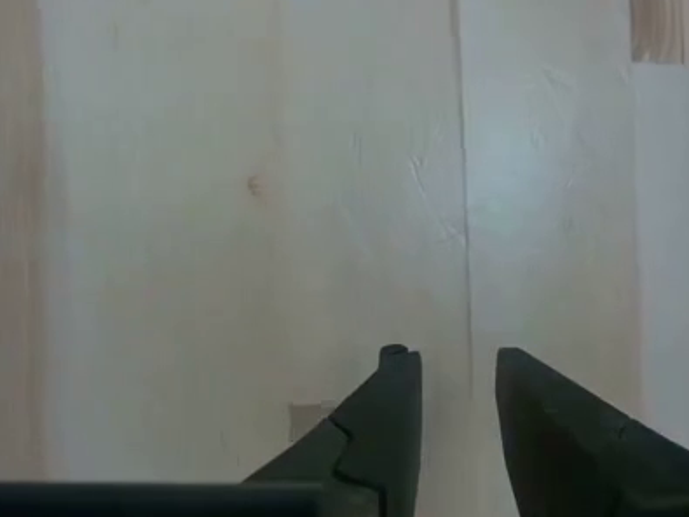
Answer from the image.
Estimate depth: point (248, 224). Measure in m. Close to 0.132 metres.
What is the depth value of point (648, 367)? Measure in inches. Somewhere near 5.3 inches.
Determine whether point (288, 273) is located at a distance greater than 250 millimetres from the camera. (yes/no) No.
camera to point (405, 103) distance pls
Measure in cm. That's 13.3 centimetres.
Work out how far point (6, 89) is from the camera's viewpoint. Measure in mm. 131 millimetres from the camera.
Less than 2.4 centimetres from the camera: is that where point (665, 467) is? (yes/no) No.
